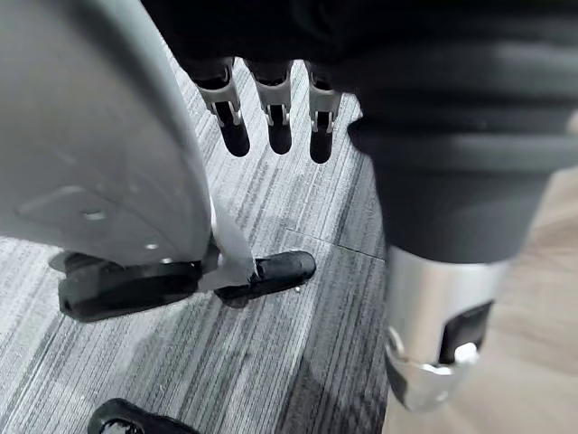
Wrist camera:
A string stretched from the point at (12,194) to the grey floor at pixel (272,363) would measure 54.7 centimeters.
In the real scene, the point at (487,141) and the point at (413,191) are separated by 1.7 centimeters, point to point.
Between the point at (487,141) and the point at (304,228), the more distant from the lens is the point at (304,228).
The camera sees the grey floor at pixel (272,363) at a depth of 55.7 centimeters.
As the crow flies, the point at (275,40) to the point at (446,398) is 12.6 centimeters.
The point at (302,369) is at a depth of 55.7 centimeters.
Depth comparison of the point at (275,40) and the point at (446,398): the farther is the point at (446,398).
